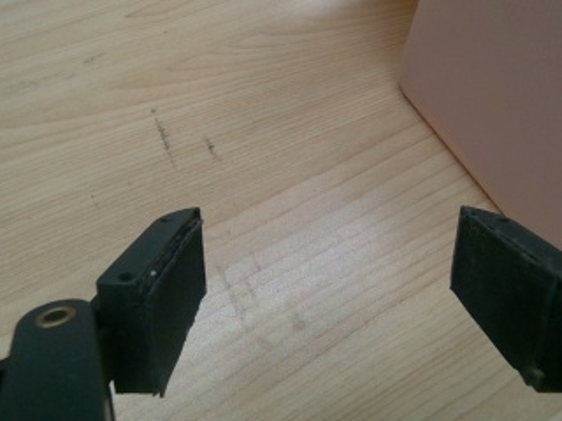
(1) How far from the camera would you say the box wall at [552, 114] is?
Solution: About 140 mm
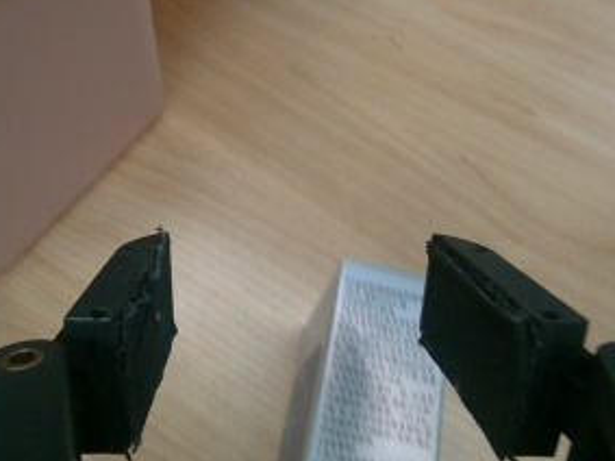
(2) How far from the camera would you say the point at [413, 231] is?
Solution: About 256 mm
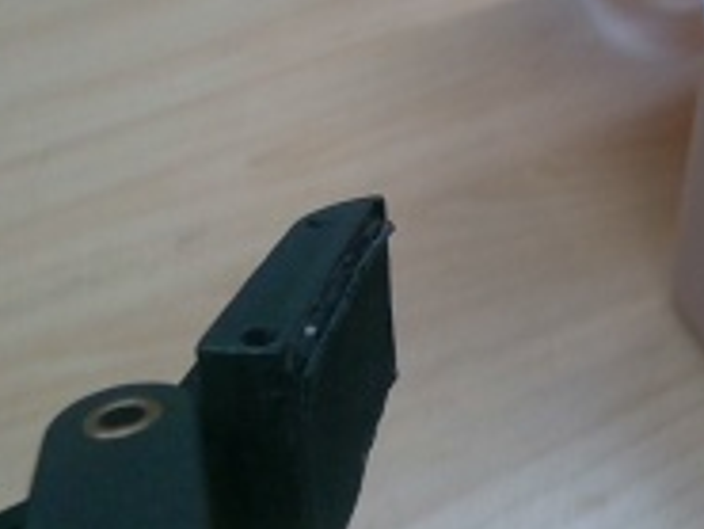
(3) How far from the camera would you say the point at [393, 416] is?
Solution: About 273 mm
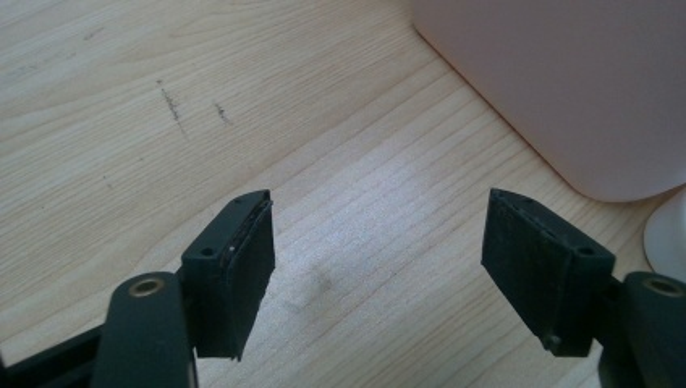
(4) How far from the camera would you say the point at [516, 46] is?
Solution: About 139 mm
